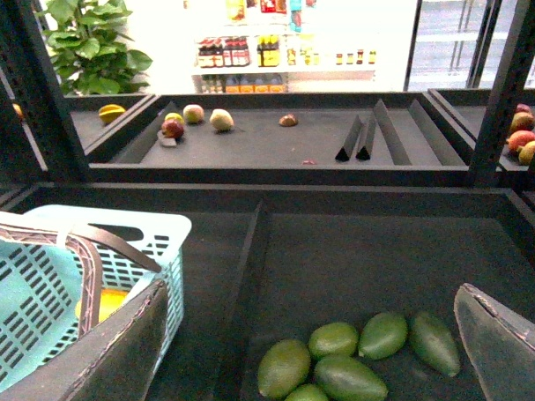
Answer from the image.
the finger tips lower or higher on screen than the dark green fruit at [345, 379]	Higher.
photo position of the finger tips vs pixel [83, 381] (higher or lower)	Higher.
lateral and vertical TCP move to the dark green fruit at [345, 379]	7.6 cm to the right, then 35.1 cm down.
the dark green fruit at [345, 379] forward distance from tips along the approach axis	21.8 cm.
